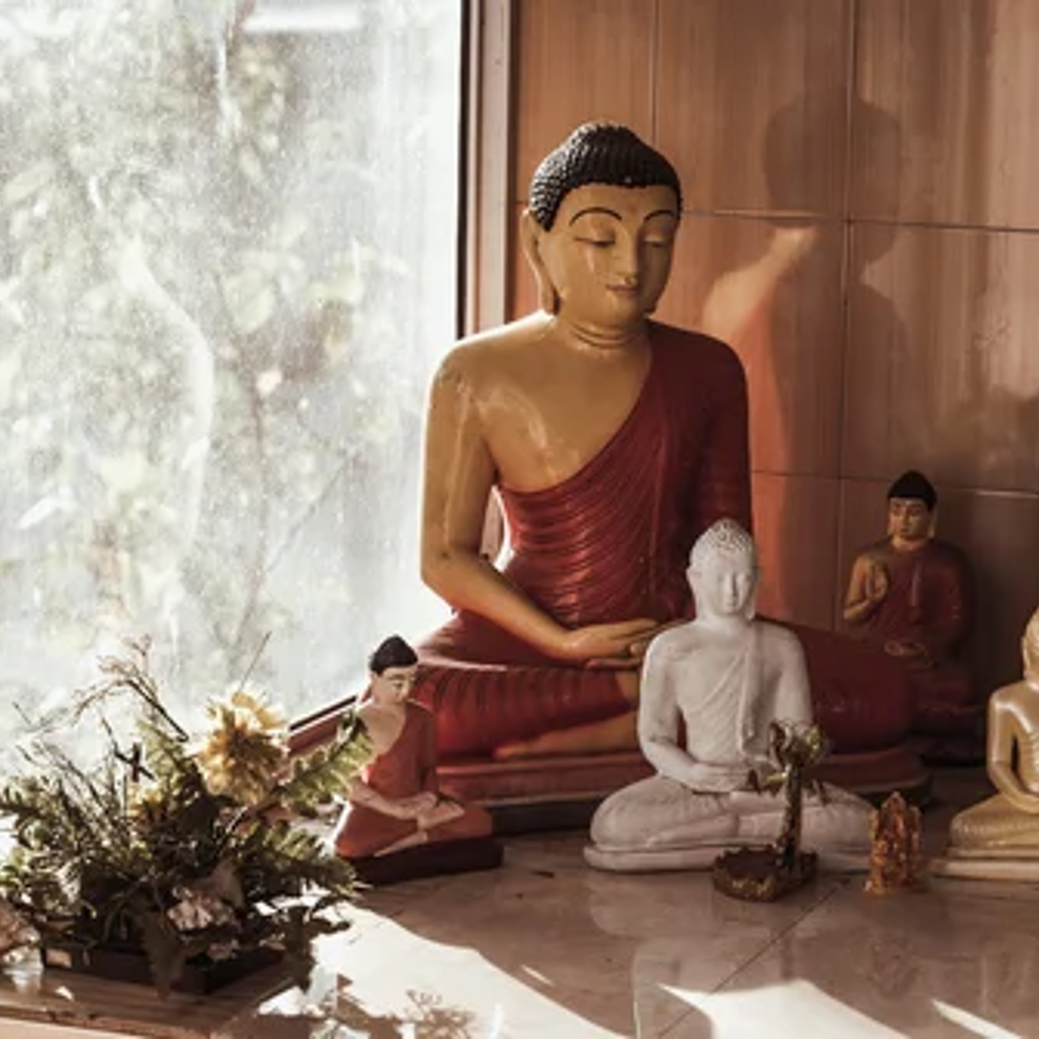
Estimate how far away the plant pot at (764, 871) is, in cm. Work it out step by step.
Edge pixels: (711, 874), (816, 874)
True size: about 19.6 cm
Apparent size = 816 - 711 = 105 px
Focal length: about 3080 px
Depth = focal length * true size / apparent size = 3080 * 19.6 / 105 = 574.9 cm
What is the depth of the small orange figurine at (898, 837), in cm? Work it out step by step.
Edge pixels: (899, 792), (888, 893)
True size: about 19.1 cm
Apparent size = sqrt((899 - 888)^2 + (893 - 792)^2) = 102 px
Depth = focal length * true size / apparent size = 3080 * 19.1 / 102 = 576.7 cm
